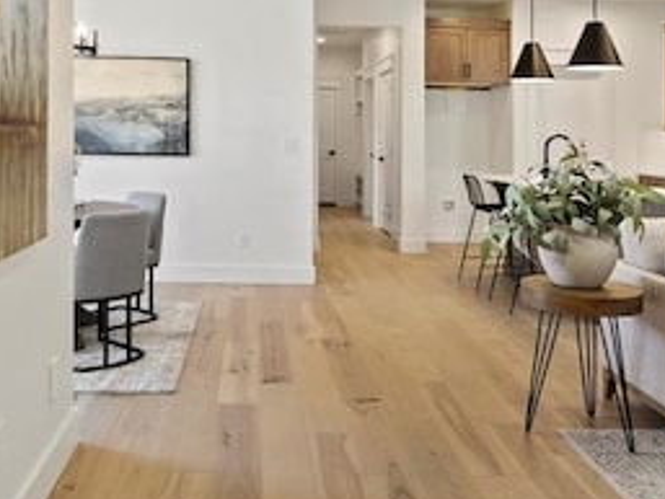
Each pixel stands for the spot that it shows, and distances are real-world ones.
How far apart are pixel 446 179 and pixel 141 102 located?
156 inches

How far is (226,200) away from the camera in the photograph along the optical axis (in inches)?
229

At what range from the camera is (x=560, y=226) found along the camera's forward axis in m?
2.93

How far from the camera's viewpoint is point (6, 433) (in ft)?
6.85

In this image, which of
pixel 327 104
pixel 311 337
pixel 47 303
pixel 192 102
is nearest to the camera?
pixel 47 303

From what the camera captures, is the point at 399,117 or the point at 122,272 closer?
the point at 122,272

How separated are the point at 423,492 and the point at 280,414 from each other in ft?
2.65

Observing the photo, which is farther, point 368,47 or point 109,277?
point 368,47

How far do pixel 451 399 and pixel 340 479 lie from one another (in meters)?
0.96

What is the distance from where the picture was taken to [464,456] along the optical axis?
2.94 m

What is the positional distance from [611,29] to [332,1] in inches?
122

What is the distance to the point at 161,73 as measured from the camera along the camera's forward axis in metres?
5.53

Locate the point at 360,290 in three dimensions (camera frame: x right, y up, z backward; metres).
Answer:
(0.20, -0.28, -5.71)

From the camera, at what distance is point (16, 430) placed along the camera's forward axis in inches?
85.9

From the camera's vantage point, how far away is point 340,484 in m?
2.68

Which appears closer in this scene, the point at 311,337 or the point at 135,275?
the point at 135,275

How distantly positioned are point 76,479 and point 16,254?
37.5 inches

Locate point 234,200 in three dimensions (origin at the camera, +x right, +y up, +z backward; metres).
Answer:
(-0.81, 0.42, -5.83)

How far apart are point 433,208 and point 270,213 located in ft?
9.81

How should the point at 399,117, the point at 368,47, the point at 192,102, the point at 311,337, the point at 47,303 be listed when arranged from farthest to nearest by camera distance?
the point at 368,47 → the point at 399,117 → the point at 192,102 → the point at 311,337 → the point at 47,303

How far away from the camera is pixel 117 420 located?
313 centimetres

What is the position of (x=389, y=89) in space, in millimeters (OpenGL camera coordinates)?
(615, 1811, -7912)

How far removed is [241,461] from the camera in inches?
111
